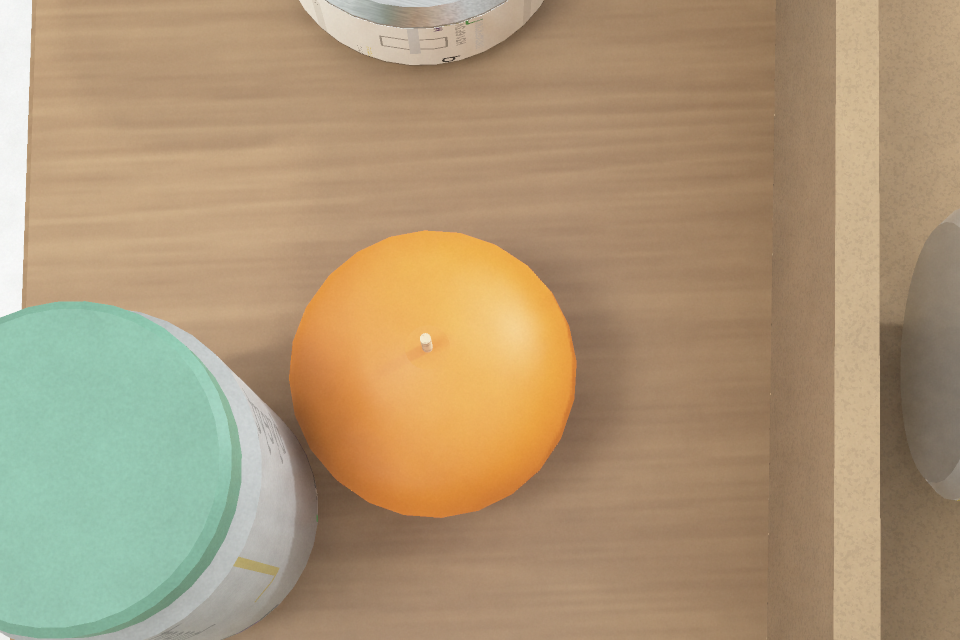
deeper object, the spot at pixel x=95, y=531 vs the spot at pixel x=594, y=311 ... the spot at pixel x=594, y=311
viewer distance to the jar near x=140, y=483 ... 0.264 m
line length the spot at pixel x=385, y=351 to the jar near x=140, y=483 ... 0.077 m
